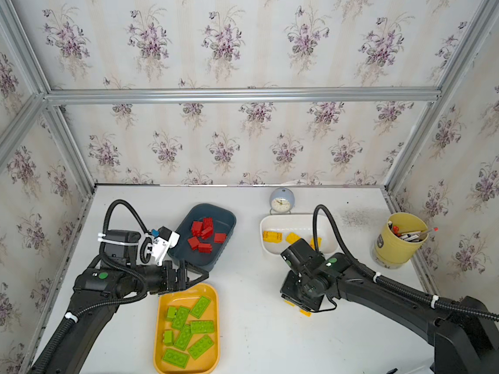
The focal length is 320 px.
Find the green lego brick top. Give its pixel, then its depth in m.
(196, 327), 0.858 m
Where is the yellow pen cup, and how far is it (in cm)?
(402, 234), 98.7 cm
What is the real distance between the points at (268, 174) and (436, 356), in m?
0.896
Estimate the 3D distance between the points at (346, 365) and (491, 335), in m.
0.436
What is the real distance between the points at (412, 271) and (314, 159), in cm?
51.2
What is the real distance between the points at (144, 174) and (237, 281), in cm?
57.7
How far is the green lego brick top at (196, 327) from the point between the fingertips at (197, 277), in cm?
18.8
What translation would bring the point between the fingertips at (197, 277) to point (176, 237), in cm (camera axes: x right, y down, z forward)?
-4.6, -9.6, -2.0
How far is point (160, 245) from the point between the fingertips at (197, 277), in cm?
11.7
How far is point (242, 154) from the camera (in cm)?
119.5
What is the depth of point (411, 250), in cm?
94.8
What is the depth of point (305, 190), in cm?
127.6
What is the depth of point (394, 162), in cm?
122.0
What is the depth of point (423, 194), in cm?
109.8
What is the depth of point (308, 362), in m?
0.823
